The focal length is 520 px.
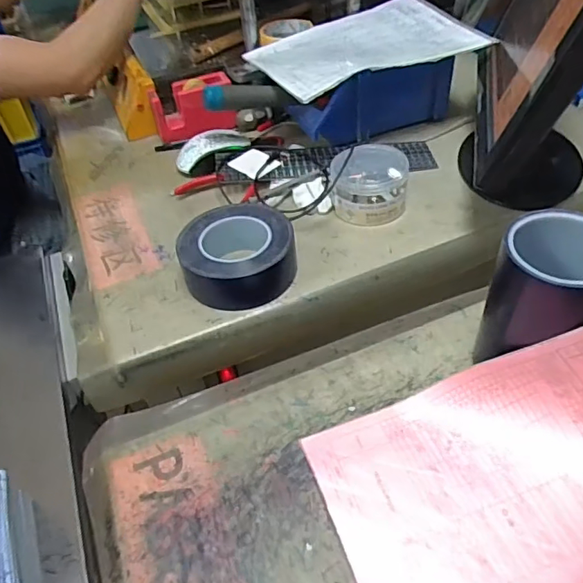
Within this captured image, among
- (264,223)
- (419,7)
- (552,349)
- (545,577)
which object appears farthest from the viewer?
(419,7)

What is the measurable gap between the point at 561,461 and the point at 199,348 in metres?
0.356

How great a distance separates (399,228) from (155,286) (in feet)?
1.014

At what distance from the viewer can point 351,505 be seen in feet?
1.370

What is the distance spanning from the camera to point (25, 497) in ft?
1.794

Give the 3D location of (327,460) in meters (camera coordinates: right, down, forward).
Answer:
(0.031, 0.145, 0.447)

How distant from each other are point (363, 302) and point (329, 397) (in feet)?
0.497

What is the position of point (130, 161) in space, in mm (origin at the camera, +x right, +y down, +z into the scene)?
(-255, -206, 828)

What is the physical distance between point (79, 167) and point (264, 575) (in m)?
0.684

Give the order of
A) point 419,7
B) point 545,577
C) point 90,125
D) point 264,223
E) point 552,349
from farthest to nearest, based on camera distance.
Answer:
point 90,125 > point 419,7 > point 264,223 > point 552,349 > point 545,577

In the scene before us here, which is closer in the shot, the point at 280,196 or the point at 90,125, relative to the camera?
the point at 280,196

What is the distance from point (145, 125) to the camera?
854mm

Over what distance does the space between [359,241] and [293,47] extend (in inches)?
14.00

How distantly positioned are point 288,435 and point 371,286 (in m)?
0.214

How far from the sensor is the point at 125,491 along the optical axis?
439mm

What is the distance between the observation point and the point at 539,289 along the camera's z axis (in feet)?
1.309

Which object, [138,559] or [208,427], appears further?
[208,427]

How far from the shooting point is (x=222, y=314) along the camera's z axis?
58.1 cm

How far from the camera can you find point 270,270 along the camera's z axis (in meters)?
0.577

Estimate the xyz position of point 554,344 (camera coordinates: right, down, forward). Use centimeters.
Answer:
(21.1, 4.2, 41.7)

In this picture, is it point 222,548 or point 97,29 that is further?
point 97,29

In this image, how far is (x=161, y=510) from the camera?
432 mm

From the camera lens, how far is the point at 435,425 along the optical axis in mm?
466
